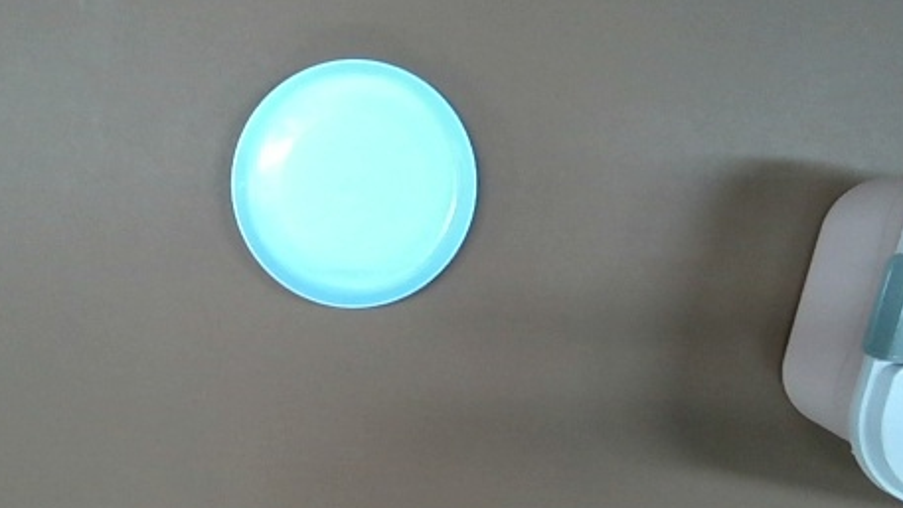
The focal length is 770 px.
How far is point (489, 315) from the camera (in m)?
0.61
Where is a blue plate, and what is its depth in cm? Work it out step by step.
Position in the image: (352, 163)
Endpoints: (353, 60), (353, 307)
Size in the image = 307 - 60 = 247 px
Real size ≈ 18.5 cm
Distance from the camera = focal length × real size / size in the image = 770 × 18.5 / 247 = 57.7 cm
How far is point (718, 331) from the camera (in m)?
0.62
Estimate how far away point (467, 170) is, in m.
0.58
